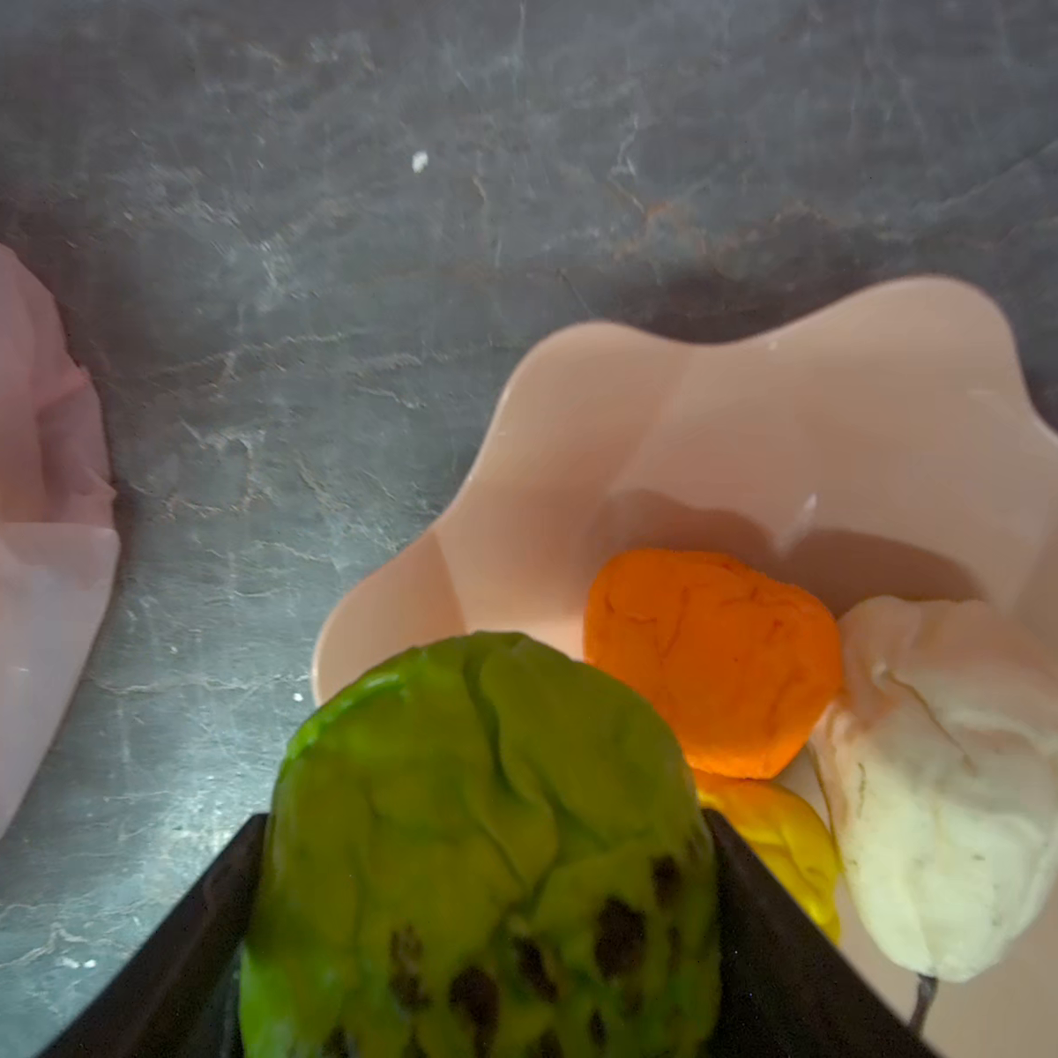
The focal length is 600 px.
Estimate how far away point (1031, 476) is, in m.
0.16
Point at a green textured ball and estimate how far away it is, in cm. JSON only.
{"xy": [487, 897], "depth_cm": 6.8}
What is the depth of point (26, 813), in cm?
23.6
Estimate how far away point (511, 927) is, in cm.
6.8
